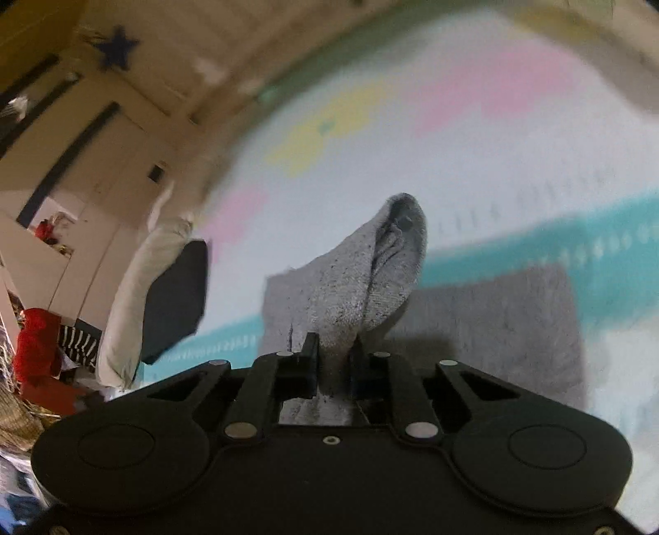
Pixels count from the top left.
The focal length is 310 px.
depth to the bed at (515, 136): 301 mm
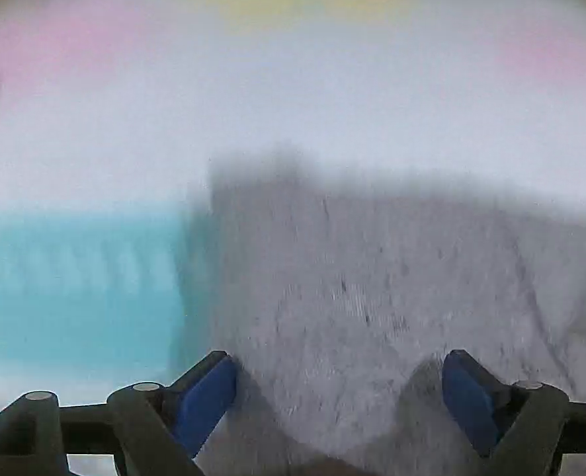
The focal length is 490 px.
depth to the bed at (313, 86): 454 mm
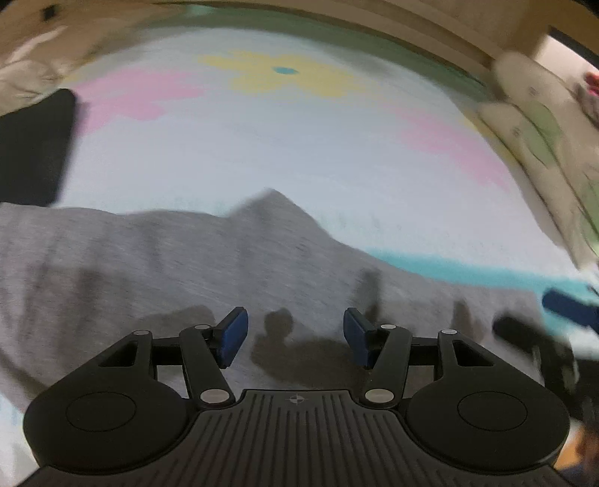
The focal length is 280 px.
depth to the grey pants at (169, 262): 176 mm
